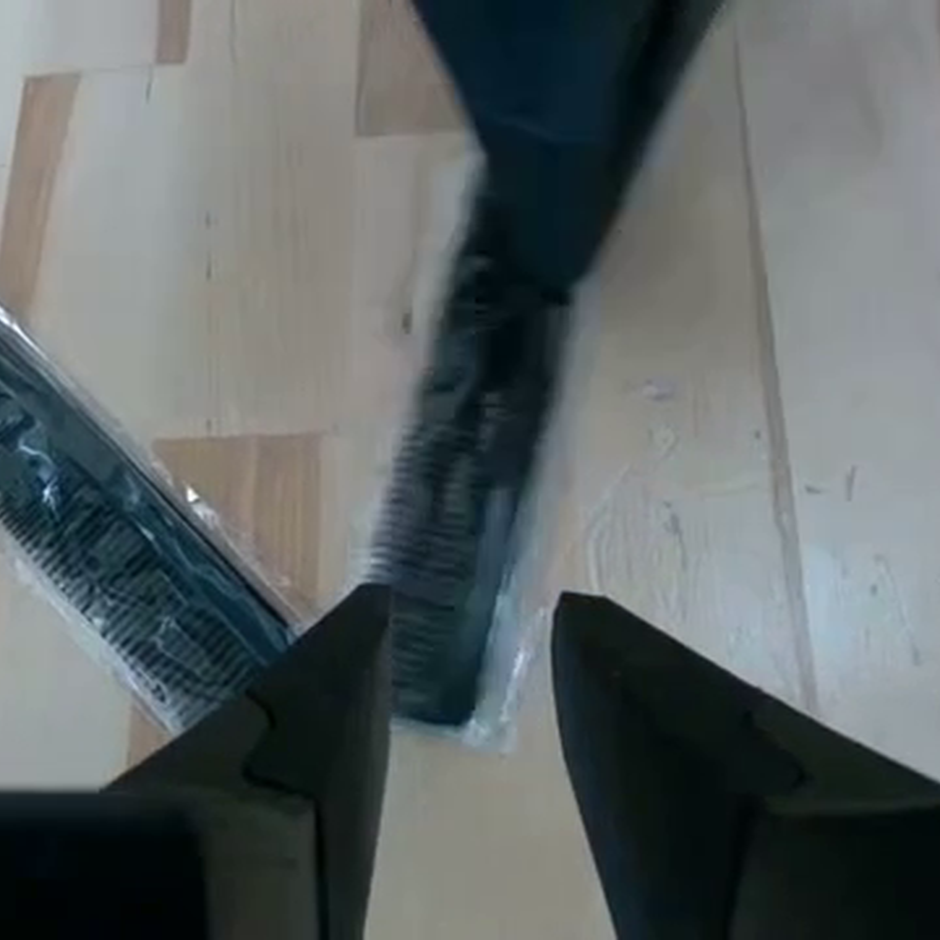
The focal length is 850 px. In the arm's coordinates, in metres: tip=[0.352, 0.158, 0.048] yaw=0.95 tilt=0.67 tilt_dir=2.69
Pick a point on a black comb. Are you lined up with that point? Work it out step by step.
Black comb: at (458, 510)
Where the gripper would land if lowered straight down: (485, 656)
Gap right in the picture ≈ -0.005 m
Gap up in the picture ≈ 0.029 m
Picture right, in the arm's axes = (cos(yaw), sin(yaw)) = (cos(0.95), sin(0.95)) = (0.582, 0.813)
Picture up, in the arm's axes = (-sin(yaw), cos(yaw)) = (-0.813, 0.582)
Move = gap right * picture right + gap up * picture up = -0.005 * (0.582, 0.813) + 0.029 * (-0.813, 0.582) = (-0.026, 0.013) m
New position = tip + move = (0.352, 0.158) + (-0.026, 0.013) = (0.326, 0.171) m
Distance to move = sqrt((-0.026)^2 + 0.013^2) = 0.029 m
Lined up (within 0.02 m)? 0.029 >= 0.02, so no
